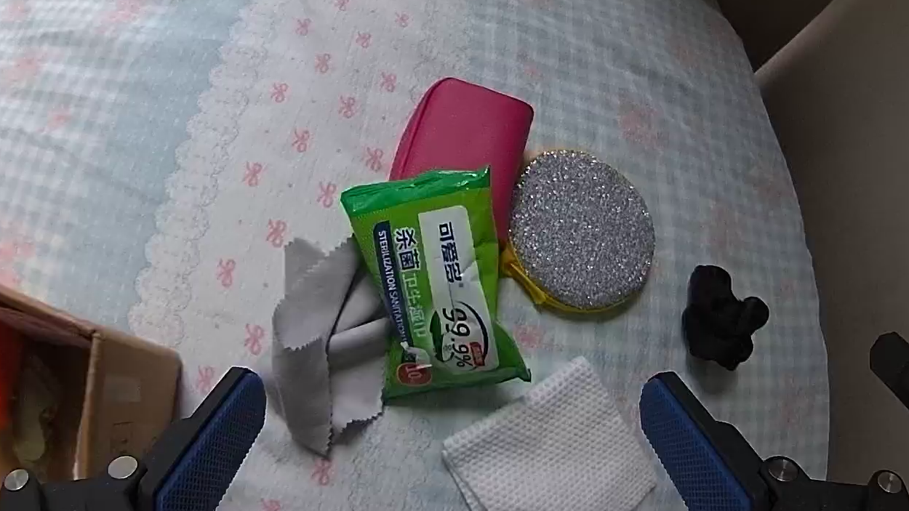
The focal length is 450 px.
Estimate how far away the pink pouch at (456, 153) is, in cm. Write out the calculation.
Actual size: about 7.1 cm
Endpoints: (401, 135), (518, 175)
Apparent size = sqrt((518 - 401)^2 + (175 - 135)^2) = 124 px
Depth = focal length * actual size / apparent size = 450 * 7.1 / 124 = 25.8 cm
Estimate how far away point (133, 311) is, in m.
0.209
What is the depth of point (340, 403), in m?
0.220
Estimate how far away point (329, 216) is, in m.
0.255
